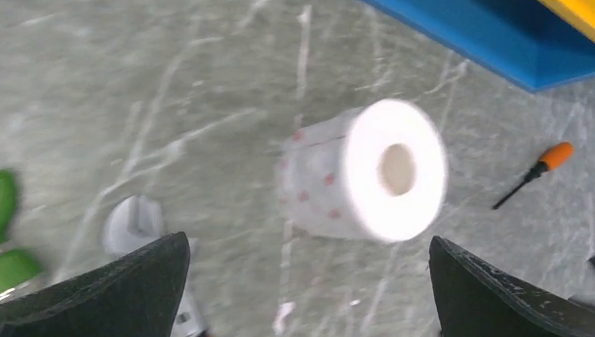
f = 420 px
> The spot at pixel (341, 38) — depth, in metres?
I'd estimate 0.456 metres.
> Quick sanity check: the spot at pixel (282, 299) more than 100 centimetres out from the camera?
No.
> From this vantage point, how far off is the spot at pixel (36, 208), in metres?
Roughly 0.312 metres from the viewpoint.
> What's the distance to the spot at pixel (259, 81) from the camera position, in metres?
Estimated at 0.405 metres.
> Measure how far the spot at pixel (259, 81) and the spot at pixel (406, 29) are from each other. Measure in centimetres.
Close to 20.8 centimetres.
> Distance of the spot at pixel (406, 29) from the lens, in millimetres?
About 502 millimetres.
